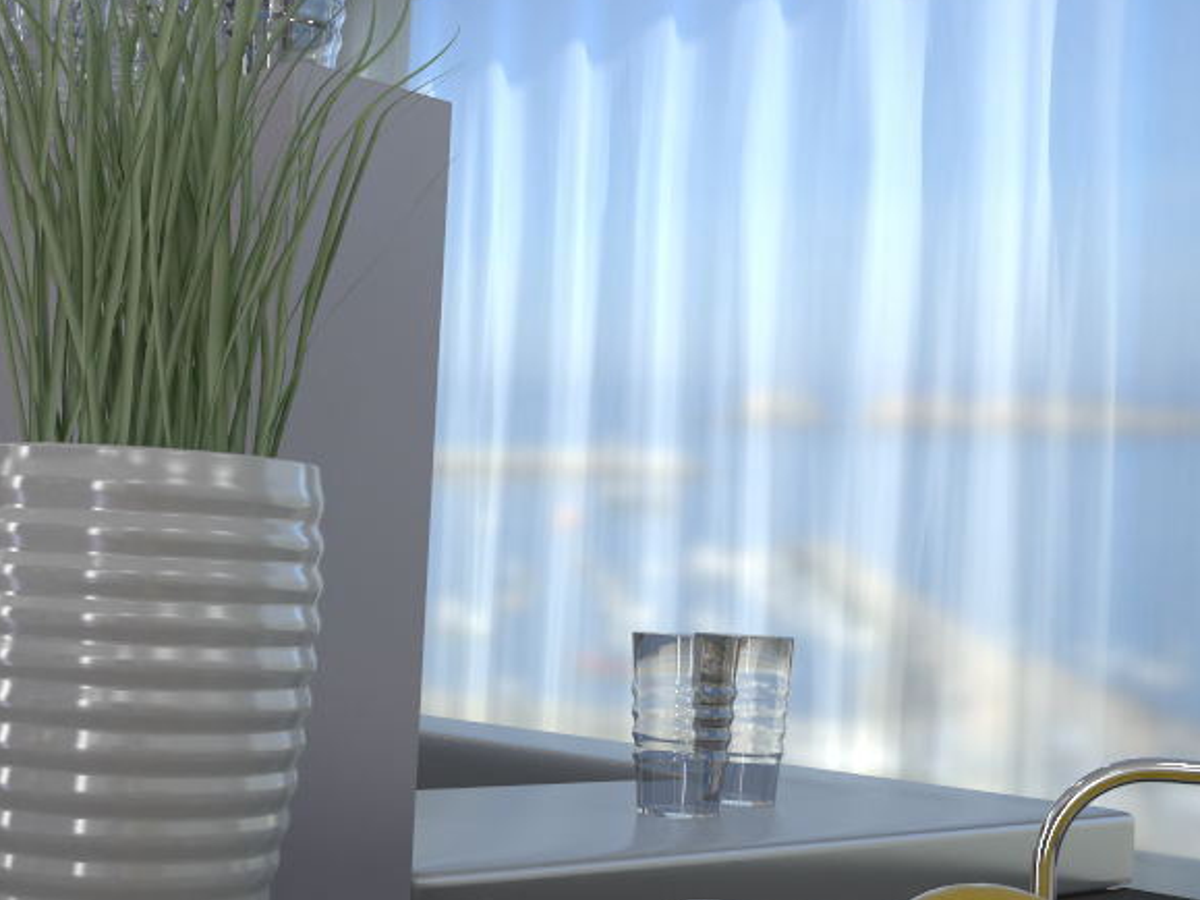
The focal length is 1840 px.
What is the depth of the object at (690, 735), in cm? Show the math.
Opposite edges: (685, 634), (681, 817)
Physical span: about 12.1 cm
Span in pixels = sqrt((685 - 681)^2 + (817 - 634)^2) = 183 px
Distance from the camera = focal length * physical span / span in pixels = 1840 * 12.1 / 183 = 121.7 cm
